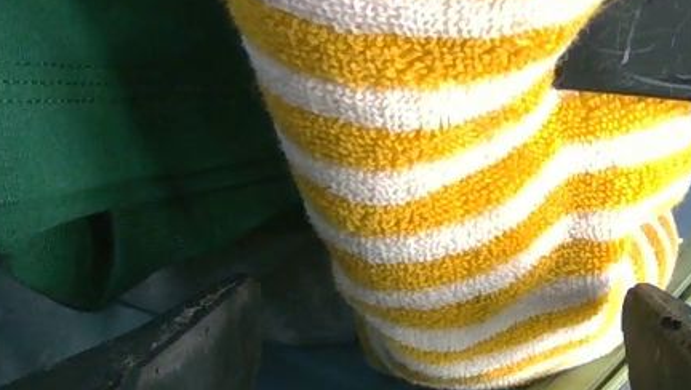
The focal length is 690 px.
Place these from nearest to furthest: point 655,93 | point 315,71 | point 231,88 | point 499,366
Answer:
point 315,71 → point 655,93 → point 499,366 → point 231,88

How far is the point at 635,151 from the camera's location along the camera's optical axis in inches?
4.73

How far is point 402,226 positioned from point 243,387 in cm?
5.2

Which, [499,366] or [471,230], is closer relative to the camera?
[471,230]

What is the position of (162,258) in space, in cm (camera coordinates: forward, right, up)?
(15.8, -3.9, -1.4)

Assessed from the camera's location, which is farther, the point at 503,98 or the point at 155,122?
the point at 155,122

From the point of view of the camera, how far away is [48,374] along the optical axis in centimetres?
10.0

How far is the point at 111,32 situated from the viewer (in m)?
0.14

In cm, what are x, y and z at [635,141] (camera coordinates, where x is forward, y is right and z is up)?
(12.0, 5.3, 1.0)

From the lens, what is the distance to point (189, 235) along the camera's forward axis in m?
0.16

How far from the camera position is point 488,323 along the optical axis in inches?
5.04

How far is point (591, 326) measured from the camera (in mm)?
142

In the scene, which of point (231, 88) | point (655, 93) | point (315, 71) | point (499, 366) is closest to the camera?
point (315, 71)

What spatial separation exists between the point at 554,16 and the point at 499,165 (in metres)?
0.03

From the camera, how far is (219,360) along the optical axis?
124mm

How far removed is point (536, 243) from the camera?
4.80 inches

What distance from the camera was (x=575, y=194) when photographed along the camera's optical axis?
0.406ft

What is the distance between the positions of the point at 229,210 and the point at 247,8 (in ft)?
0.28

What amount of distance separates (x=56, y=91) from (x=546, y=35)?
0.09 m

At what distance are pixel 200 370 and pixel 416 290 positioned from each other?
3.7 centimetres

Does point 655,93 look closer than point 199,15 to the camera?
Yes

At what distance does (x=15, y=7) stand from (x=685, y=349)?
12.5 cm

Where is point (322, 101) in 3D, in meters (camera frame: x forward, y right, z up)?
(0.094, -0.003, 0.012)
